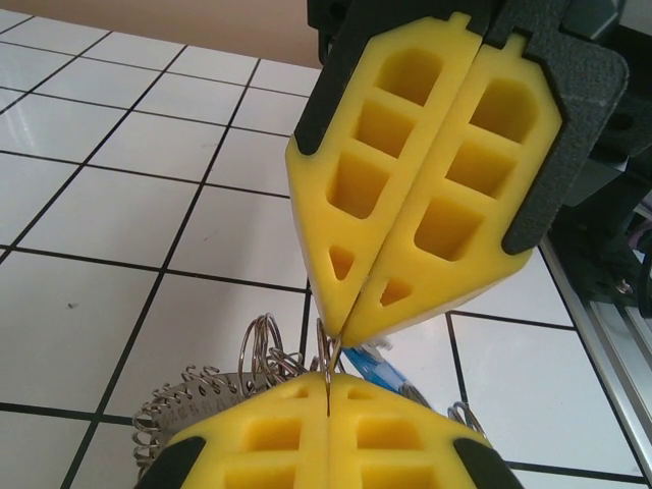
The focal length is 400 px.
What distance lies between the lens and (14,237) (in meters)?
0.27

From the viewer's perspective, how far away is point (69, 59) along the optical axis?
464 millimetres

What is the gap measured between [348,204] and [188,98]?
0.42 metres

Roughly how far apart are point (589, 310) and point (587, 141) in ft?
0.97

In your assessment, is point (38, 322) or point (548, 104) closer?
point (548, 104)

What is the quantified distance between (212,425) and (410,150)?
0.198 feet

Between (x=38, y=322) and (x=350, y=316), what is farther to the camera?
(x=38, y=322)

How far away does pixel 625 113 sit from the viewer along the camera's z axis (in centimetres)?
10.0

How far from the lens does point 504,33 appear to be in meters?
0.07

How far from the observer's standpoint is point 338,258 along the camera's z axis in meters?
0.08

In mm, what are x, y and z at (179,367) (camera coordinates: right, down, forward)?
(-82, 68, 227)

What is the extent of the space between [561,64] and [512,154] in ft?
0.06

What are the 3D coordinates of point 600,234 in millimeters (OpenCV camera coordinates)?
(249, -11, 359)

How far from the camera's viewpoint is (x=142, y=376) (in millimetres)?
220

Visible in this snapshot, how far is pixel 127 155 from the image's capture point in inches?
13.96

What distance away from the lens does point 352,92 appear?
0.08 metres

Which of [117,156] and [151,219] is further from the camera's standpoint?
[117,156]

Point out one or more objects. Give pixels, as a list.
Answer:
- blue key [369,363]
- keyring [188,402]
